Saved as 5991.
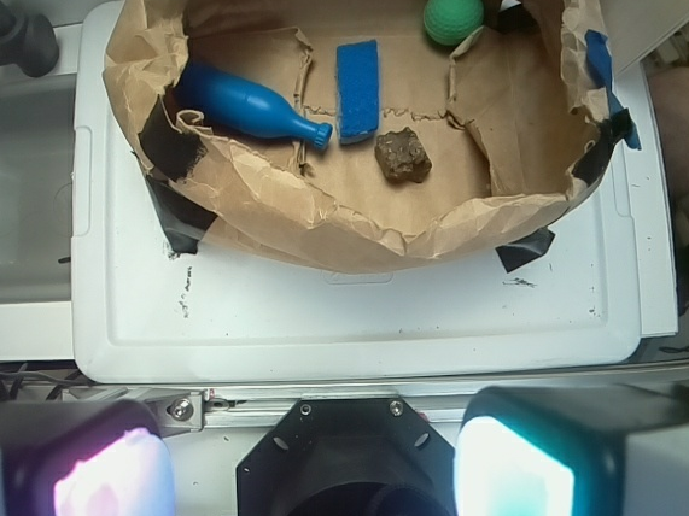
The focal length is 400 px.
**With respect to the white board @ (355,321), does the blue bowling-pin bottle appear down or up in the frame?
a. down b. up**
b.

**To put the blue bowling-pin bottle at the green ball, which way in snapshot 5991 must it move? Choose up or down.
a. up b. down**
a.

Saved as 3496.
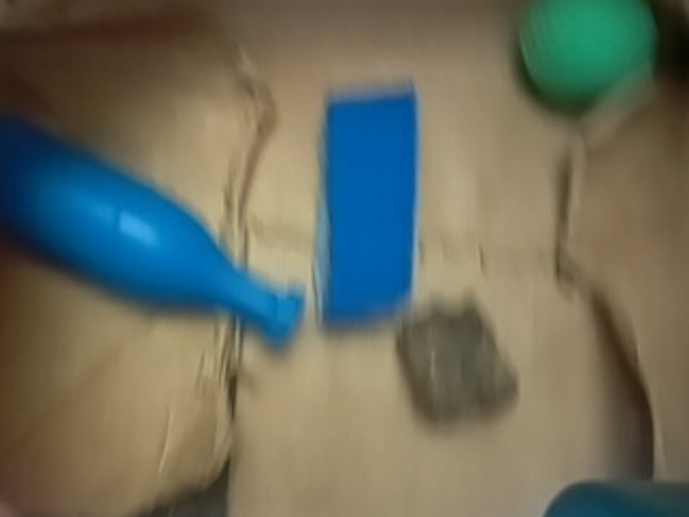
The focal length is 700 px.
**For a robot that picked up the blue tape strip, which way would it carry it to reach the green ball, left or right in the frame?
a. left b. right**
b.

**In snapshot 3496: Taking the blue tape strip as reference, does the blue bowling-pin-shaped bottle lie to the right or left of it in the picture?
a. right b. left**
b.

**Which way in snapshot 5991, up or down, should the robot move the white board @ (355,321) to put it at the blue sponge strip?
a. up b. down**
a.

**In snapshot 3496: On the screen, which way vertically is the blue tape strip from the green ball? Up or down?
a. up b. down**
b.

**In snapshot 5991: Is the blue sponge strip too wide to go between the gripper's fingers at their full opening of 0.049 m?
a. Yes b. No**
b.

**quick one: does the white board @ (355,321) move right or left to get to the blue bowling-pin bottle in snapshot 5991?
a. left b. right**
a.

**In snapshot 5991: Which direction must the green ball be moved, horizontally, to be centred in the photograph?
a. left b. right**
a.

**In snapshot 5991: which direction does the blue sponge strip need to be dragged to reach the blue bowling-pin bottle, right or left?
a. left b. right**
a.

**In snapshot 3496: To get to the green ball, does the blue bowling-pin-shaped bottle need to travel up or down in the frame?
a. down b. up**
b.

